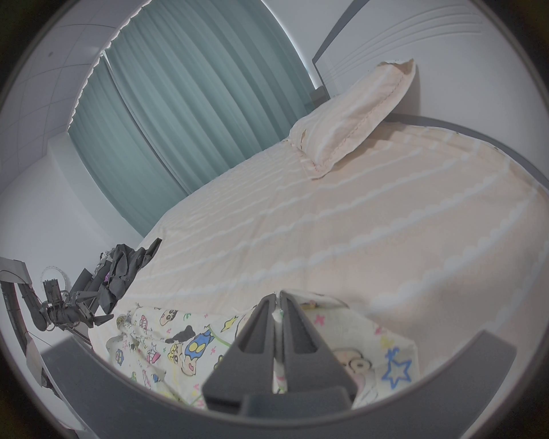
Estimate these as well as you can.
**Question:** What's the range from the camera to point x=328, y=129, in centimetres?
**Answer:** 33.1 centimetres.

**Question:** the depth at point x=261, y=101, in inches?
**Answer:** 45.1 inches.

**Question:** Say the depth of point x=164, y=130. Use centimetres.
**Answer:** 121.4 centimetres.

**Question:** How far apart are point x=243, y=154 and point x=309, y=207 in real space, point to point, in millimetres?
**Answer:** 1382 millimetres.

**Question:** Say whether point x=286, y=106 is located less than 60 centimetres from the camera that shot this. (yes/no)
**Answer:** No.

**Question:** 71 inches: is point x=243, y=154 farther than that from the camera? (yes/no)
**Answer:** No.

